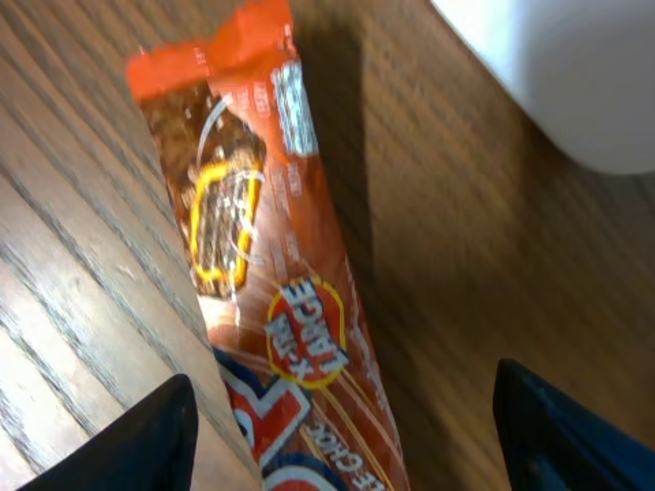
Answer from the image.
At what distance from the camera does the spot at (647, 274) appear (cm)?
About 14.1 cm.
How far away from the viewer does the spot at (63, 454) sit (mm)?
128 mm or so.
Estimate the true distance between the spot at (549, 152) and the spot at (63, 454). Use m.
The distance is about 0.170 m.
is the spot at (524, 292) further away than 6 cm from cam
yes
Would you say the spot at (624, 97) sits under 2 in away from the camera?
no
